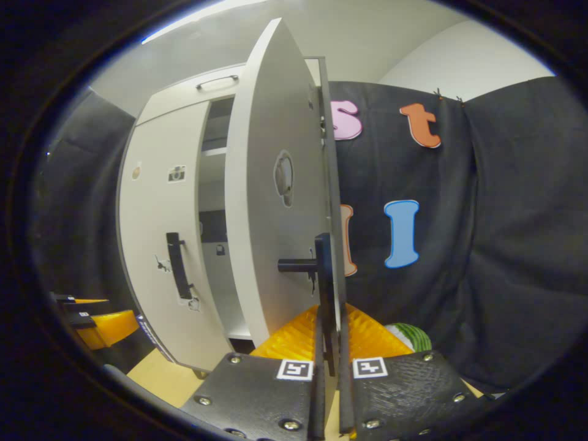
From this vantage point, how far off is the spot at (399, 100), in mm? 608
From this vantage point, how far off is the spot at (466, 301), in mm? 556
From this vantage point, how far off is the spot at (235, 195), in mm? 99
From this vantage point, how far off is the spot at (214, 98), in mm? 317
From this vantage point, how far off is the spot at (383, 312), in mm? 650
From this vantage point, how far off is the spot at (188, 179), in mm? 324
